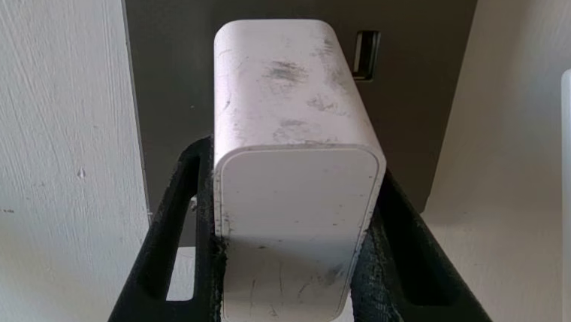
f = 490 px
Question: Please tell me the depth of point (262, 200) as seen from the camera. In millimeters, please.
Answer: 93 mm.

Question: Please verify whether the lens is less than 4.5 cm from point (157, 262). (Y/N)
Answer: N.

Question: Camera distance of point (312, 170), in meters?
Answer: 0.090 m.

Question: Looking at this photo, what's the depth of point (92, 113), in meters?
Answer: 0.138 m.

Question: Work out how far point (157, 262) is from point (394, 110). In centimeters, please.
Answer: 8.1 cm.

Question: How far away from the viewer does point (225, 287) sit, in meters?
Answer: 0.109 m.

